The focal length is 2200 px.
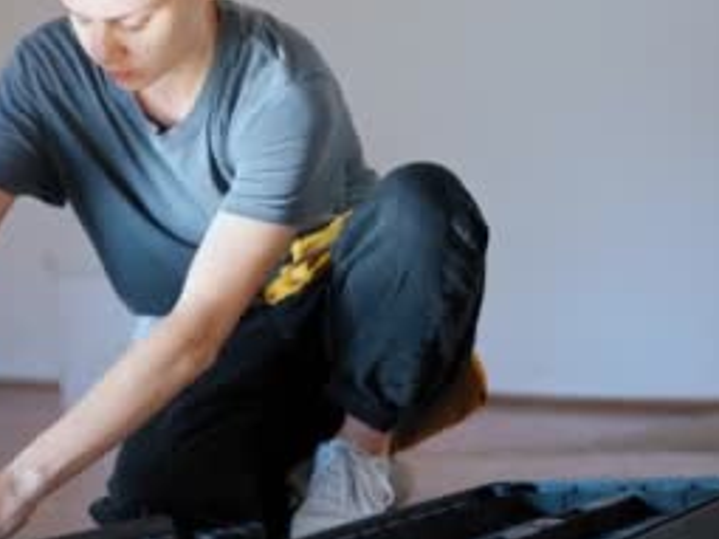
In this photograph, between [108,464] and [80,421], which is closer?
[80,421]

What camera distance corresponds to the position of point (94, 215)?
2.35m

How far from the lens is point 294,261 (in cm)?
239

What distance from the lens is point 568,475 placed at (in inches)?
123

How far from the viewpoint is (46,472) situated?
1870mm

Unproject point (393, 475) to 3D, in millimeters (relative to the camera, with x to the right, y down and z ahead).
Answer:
(37, 227, 2429)

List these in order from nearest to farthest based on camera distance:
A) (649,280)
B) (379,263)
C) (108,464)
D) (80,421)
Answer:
(80,421) < (379,263) < (108,464) < (649,280)

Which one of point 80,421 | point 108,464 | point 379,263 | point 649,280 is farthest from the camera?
point 649,280

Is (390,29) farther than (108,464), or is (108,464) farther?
(390,29)

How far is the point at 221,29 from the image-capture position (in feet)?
7.27

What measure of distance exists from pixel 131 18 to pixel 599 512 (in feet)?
1.99

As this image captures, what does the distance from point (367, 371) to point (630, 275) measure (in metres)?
1.76

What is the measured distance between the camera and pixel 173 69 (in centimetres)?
217

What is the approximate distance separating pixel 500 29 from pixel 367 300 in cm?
189

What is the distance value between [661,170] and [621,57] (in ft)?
0.73

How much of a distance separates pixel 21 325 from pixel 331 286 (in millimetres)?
2502

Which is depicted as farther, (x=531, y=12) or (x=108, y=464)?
(x=531, y=12)

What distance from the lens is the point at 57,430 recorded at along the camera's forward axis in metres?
1.90

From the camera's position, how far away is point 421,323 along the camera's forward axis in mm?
2328

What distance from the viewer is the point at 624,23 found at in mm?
4020

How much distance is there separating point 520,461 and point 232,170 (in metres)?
1.22

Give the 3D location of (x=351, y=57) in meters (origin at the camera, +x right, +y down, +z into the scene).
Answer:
(-0.02, -0.42, 4.35)

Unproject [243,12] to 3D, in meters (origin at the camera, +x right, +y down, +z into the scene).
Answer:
(-0.12, -0.27, 2.27)
